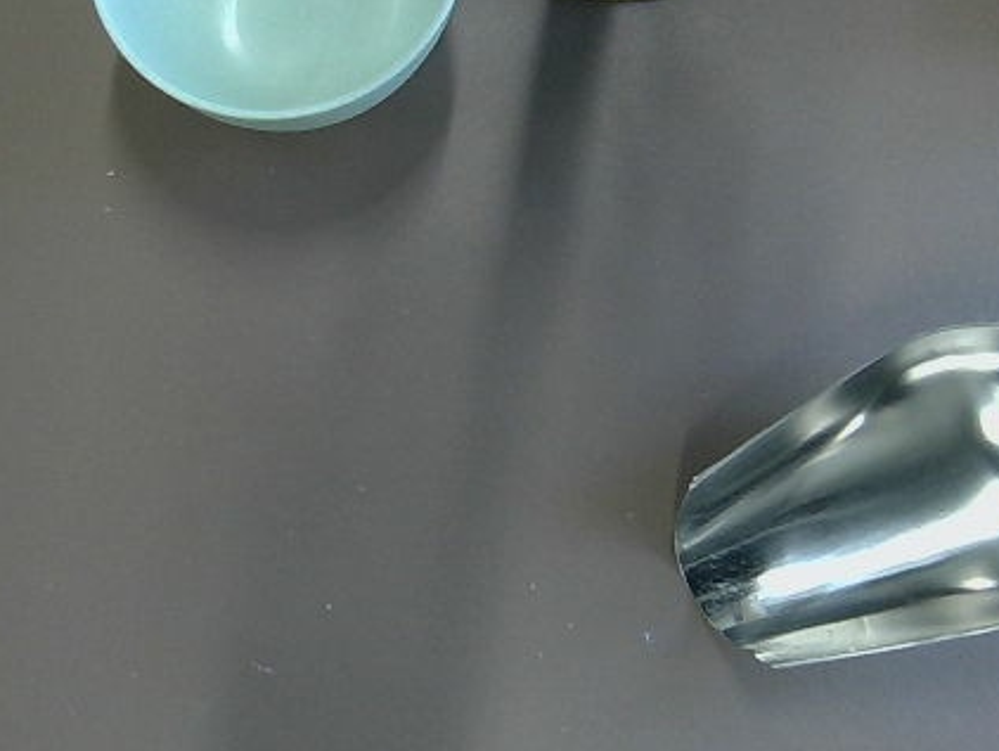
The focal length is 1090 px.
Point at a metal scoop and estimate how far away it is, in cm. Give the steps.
Pixel: (952, 493)
Endpoints: (909, 341), (963, 632)
Span in pixels = √((963 - 909)² + (632 - 341)²) = 296 px
Actual span ≈ 9.9 cm
Depth = focal length × actual span / span in pixels = 1090 × 9.9 / 296 = 36.5 cm
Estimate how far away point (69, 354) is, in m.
0.424
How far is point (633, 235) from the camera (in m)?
0.414
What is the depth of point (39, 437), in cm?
42.0
